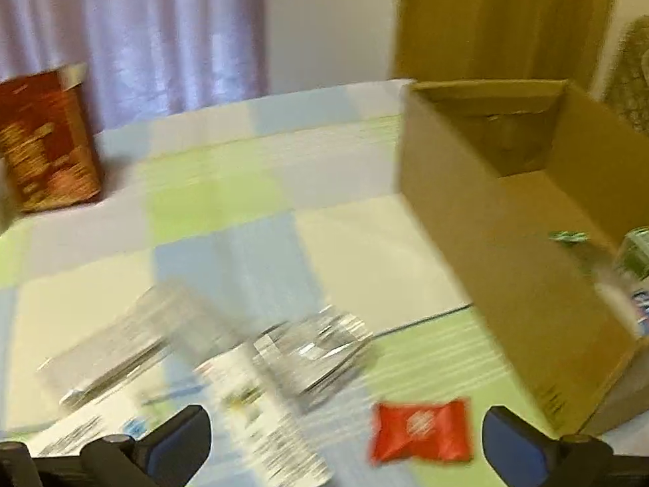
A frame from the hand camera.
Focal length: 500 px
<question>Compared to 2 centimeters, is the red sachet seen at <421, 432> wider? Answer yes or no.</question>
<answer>Yes</answer>
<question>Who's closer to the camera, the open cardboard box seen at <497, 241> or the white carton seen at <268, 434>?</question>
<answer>white carton</answer>
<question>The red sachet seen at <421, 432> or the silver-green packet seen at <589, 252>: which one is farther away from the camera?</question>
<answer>silver-green packet</answer>
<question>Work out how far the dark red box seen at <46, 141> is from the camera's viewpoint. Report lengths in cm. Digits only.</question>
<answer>42.8</answer>
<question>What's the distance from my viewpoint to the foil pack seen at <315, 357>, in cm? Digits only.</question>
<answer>35.2</answer>
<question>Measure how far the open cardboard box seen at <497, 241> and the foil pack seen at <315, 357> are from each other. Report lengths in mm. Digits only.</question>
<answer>158</answer>
